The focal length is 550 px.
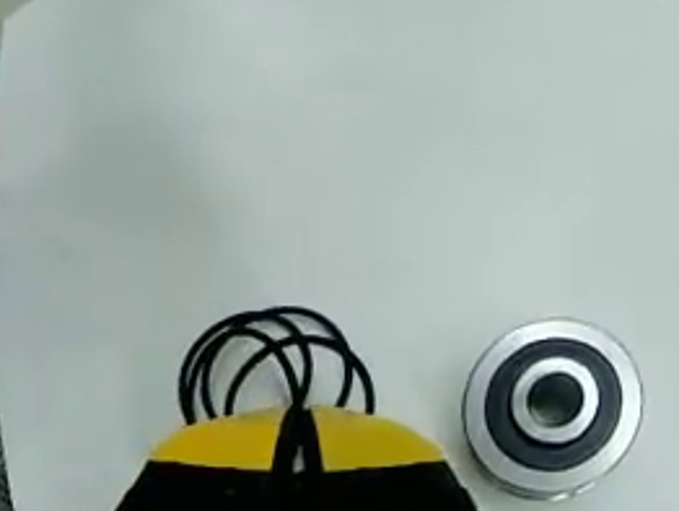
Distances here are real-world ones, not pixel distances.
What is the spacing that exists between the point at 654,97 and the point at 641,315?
0.084 m

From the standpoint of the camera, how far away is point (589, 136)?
0.552 ft

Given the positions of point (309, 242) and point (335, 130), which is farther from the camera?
point (335, 130)

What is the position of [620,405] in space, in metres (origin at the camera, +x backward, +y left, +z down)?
(-0.110, -0.063, 0.036)

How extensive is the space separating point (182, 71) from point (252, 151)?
0.083m

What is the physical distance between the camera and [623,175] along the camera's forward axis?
157 mm

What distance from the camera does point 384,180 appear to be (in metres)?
0.183

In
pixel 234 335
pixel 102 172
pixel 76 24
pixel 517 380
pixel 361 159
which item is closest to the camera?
pixel 517 380

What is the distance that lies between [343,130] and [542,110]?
2.92 inches

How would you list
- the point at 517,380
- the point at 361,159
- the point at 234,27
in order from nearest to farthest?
the point at 517,380 → the point at 361,159 → the point at 234,27

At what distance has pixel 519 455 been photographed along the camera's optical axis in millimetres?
109

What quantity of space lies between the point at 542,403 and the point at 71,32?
373mm

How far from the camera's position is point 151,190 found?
21.3 centimetres

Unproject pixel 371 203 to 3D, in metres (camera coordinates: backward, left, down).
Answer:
(-0.180, -0.011, -0.017)

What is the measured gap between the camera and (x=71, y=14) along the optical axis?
354mm

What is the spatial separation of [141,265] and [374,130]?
0.099m

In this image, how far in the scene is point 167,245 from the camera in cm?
19.4

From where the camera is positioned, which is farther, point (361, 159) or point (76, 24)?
point (76, 24)

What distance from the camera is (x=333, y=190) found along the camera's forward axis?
0.187 m

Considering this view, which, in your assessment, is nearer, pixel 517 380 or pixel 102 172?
pixel 517 380

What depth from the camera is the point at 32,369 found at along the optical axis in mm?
178

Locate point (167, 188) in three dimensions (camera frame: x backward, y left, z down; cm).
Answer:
(-21.1, 6.9, -2.6)

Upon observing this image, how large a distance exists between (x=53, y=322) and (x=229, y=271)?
7.5cm
